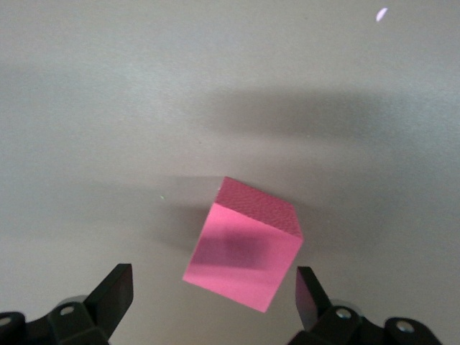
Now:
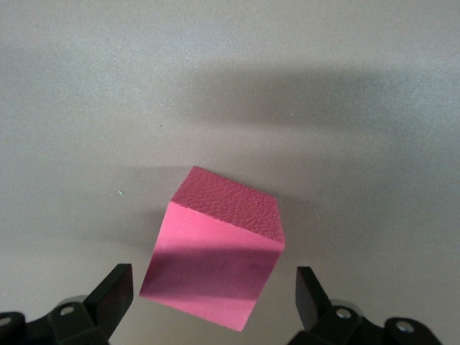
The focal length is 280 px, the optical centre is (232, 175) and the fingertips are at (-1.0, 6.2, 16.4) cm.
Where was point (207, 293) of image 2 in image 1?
[238, 278]
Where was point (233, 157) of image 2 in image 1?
[258, 169]
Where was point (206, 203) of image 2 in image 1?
[240, 205]
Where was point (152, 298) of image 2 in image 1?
[193, 281]
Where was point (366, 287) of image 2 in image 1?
[369, 286]
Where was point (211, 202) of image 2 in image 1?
[244, 205]
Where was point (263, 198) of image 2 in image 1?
[283, 204]
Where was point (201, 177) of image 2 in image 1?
[232, 186]
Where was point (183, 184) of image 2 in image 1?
[220, 190]
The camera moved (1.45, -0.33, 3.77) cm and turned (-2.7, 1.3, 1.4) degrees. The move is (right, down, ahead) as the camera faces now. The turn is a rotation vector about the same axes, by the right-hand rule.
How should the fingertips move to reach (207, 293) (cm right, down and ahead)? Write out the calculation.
In image 1: (238, 278)
Lens distortion: small
Without the rotation = (238, 278) rotated by (2.7, -1.3, -1.4) degrees = (234, 263)
Disparity in y = 263 - 293 = -30 px
Pixels from centre = 263 - 175 = 88 px
Depth = (focal length * move down - pixels from centre * move ahead) / disparity = (280 * (-0.33) - 88 * 3.77) / (-30) = (-92.4 - 331.76) / (-30) = -424.16 / (-30) = 14.1 cm
Right of the camera = (x - centre x) * depth / focal length = (207 - 232) * 14.1 / 280 = -1.3 cm
Down from the camera = (y - centre y) * depth / focal length = (293 - 175) * 14.1 / 280 = 5.9 cm
Offset = (right, down, depth) - fingertips = (-1.3, 5.9, 14.1) - (-1.0, 6.2, 16.4) = (-0.3, -0.3, -2.3) cm
Would closing now pinch that exact spot? yes
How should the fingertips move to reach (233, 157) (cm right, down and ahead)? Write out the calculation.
In image 1: (258, 169)
Lens distortion: small
Without the rotation = (258, 169) rotated by (2.7, -1.3, -1.4) degrees = (251, 155)
Disparity in x = 251 - 233 = 18 px
Pixels from centre = 251 - 232 = 19 px
Depth = (focal length * move right - pixels from centre * move ahead) / disparity = (280 * 1.45 - 19 * 3.77) / 18 = (406 - 71.63) / 18 = 334.37 / 18 = 18.6 cm
Right of the camera = (x - centre x) * depth / focal length = (233 - 232) * 18.6 / 280 = 0.1 cm
Down from the camera = (y - centre y) * depth / focal length = (157 - 175) * 18.6 / 280 = -1.2 cm
Offset = (right, down, depth) - fingertips = (0.1, -1.2, 18.6) - (-1.0, 6.2, 16.4) = (1.1, -7.4, 2.2) cm
Would closing now pinch that exact spot? no
